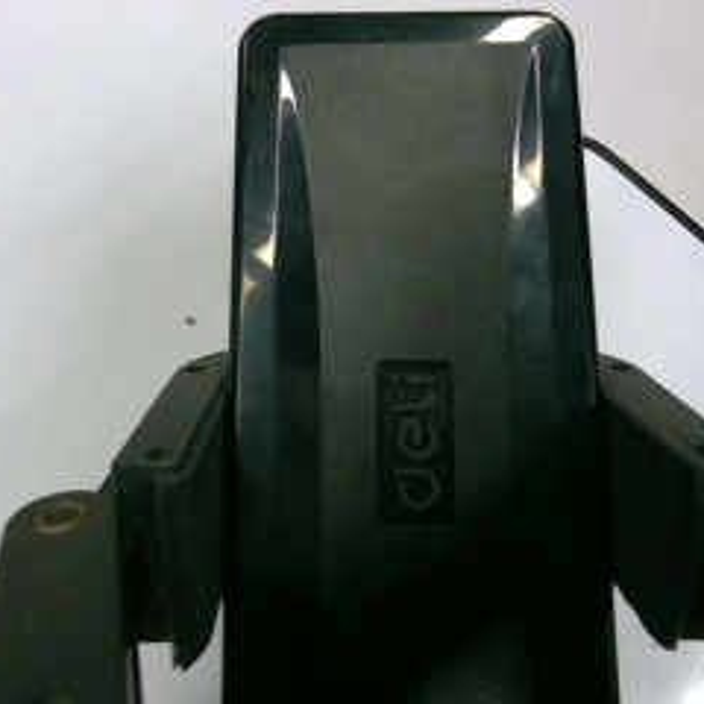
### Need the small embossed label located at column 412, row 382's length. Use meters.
0.019 meters

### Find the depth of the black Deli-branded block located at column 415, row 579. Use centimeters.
7.5 centimeters

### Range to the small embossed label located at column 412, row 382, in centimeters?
7.8 centimeters

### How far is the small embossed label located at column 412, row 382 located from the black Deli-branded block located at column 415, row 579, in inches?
0.9 inches

